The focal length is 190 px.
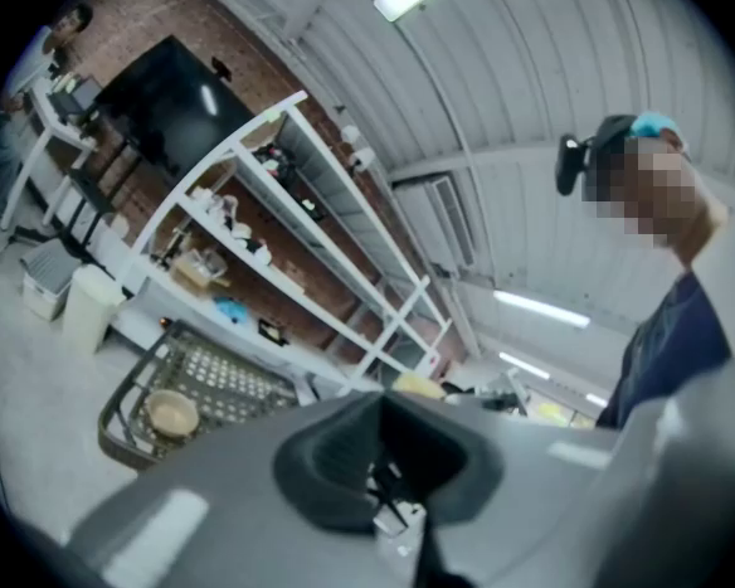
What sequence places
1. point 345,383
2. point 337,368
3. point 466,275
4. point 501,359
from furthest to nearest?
1. point 501,359
2. point 466,275
3. point 337,368
4. point 345,383

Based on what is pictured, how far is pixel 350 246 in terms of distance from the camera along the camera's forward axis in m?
1.905

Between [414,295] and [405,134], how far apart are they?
1582 mm

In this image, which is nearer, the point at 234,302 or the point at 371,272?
the point at 234,302

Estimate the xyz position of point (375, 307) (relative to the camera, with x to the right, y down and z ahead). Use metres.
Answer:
(0.093, 0.161, 2.174)

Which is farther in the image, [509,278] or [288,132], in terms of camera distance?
[509,278]

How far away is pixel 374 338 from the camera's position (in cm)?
242.5

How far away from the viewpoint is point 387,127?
4.984ft

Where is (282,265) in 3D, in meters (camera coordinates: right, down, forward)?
(-0.571, -0.195, 1.212)

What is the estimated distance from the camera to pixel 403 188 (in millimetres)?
1776

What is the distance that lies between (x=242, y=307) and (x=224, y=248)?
57.8 centimetres

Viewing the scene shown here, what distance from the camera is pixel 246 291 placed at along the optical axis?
1.473m

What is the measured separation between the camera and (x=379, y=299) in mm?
1555

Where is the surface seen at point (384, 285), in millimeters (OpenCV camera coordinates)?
(204, -107, 2264)

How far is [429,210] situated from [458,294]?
76.44 inches

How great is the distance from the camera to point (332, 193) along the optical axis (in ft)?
4.703

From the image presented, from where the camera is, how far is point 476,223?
5.912 ft

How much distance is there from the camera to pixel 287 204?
980mm

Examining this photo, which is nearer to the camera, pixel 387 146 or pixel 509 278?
pixel 387 146

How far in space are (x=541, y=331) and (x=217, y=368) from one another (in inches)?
145.87

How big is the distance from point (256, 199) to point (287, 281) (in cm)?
80.8

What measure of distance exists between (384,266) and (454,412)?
79.33 inches

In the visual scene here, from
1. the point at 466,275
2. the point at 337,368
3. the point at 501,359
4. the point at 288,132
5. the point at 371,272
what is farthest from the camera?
the point at 501,359
